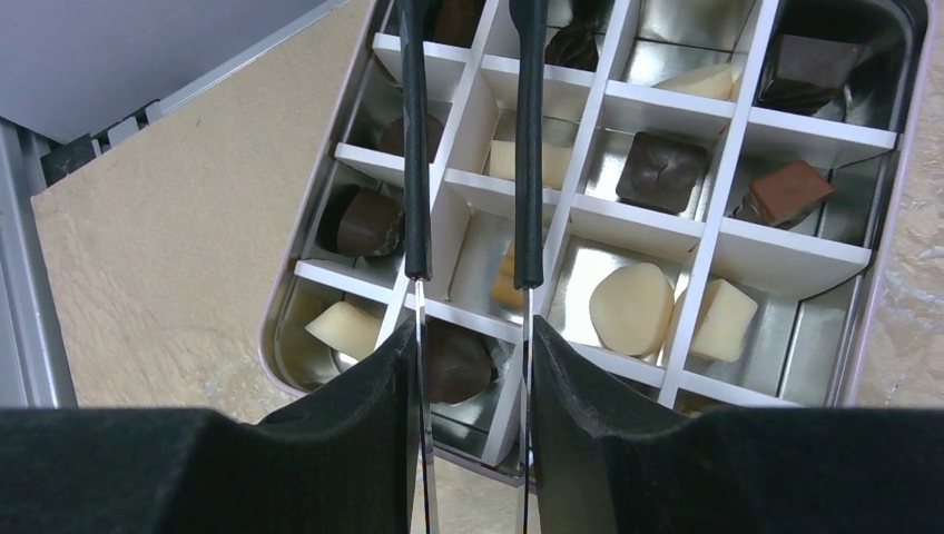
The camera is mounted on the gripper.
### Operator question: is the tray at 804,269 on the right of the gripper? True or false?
true

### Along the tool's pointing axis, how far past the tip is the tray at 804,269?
0.014 metres

